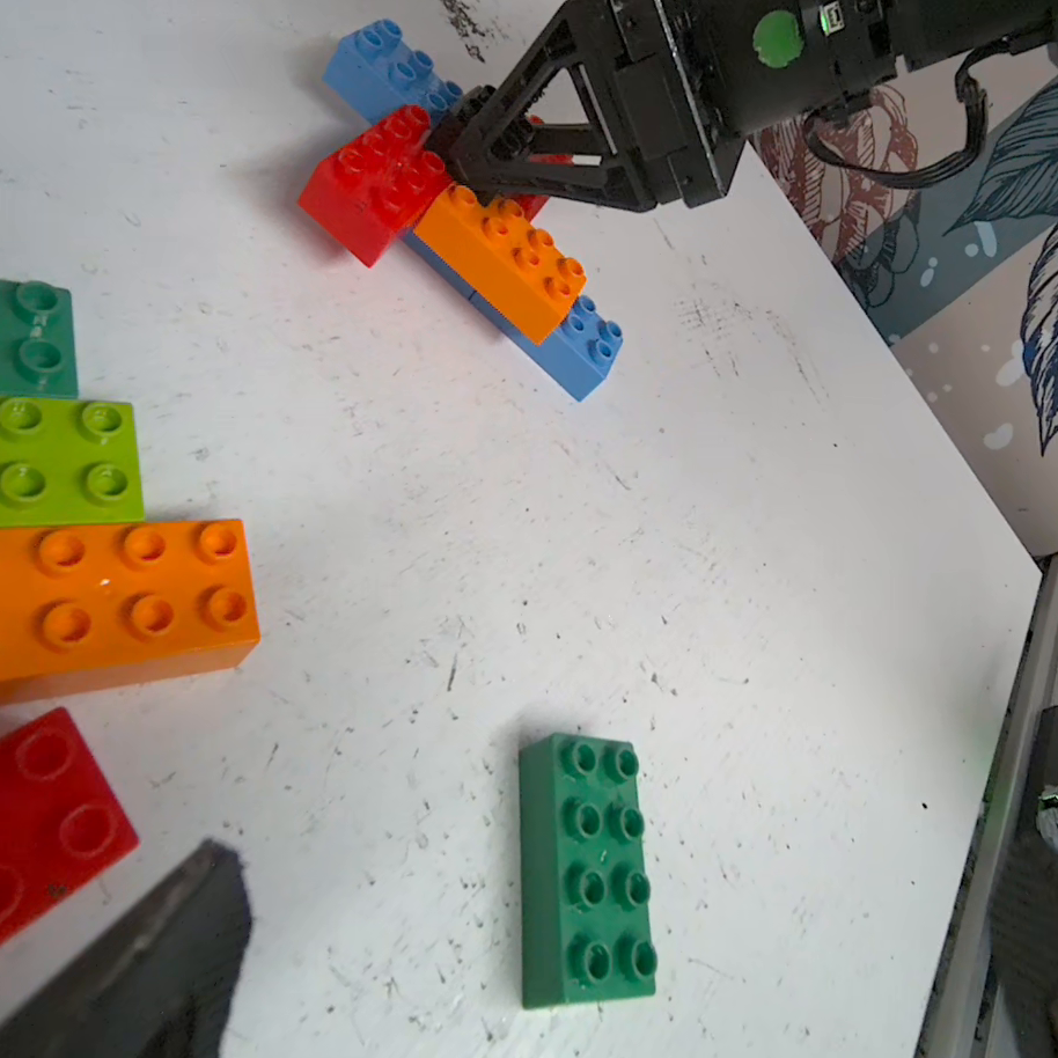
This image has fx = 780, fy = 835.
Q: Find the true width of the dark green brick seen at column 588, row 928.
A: 3.5 cm
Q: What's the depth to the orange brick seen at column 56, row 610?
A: 16.5 cm
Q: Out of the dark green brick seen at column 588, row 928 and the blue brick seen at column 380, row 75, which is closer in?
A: the dark green brick
